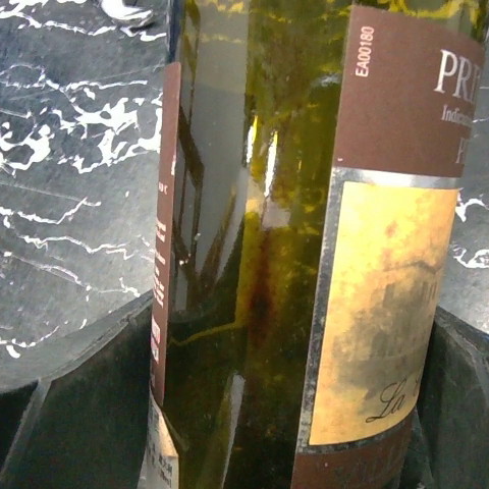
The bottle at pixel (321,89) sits 8.7 centimeters from the gripper's fingertips.
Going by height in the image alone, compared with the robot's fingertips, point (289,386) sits lower.
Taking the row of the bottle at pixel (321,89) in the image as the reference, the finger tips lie below it.
